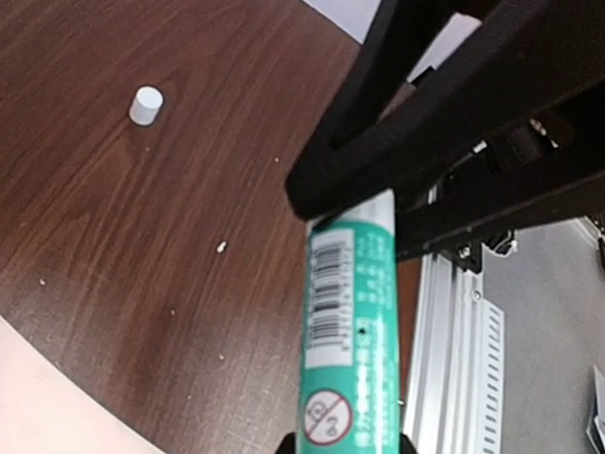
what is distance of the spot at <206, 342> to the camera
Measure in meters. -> 0.274 m
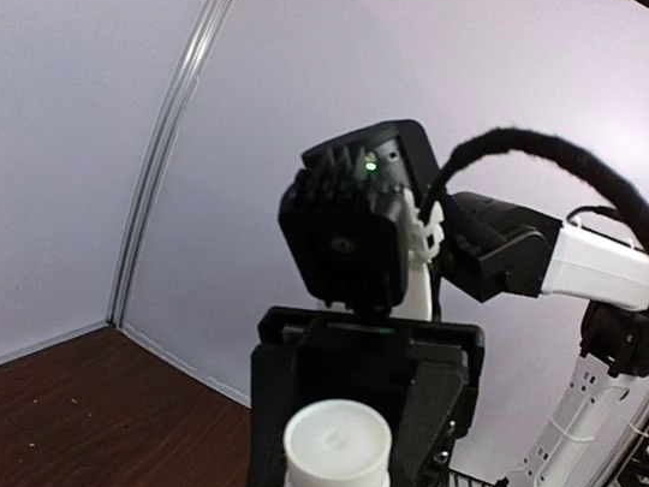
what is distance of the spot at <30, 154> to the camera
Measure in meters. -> 0.458 m
